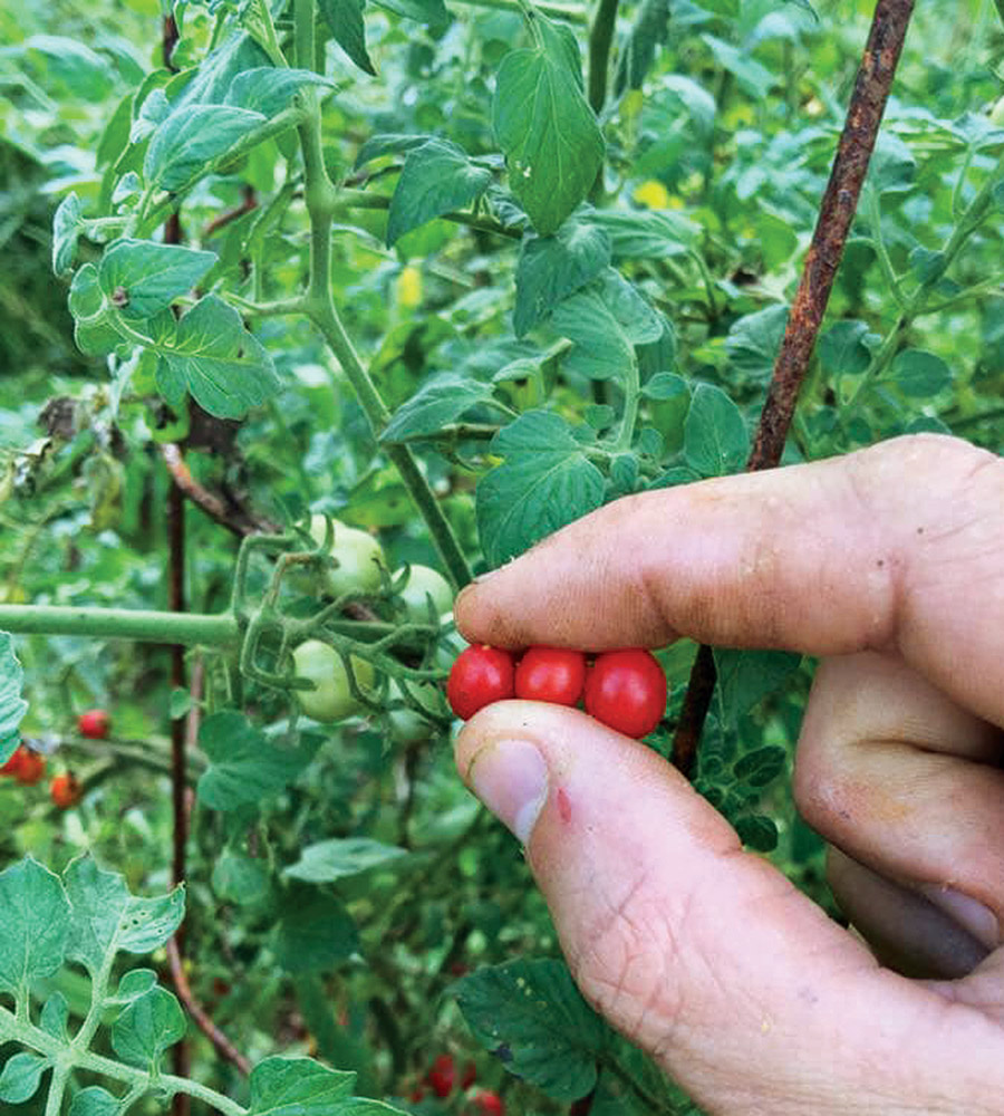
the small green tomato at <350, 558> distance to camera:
0.343 m
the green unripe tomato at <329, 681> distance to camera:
0.330 m
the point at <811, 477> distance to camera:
0.276 m
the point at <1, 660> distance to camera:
0.270 m
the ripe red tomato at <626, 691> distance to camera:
0.287 m
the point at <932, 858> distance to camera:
0.284 m
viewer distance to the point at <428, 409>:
0.305 m
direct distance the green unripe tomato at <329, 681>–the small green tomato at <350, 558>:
0.024 m
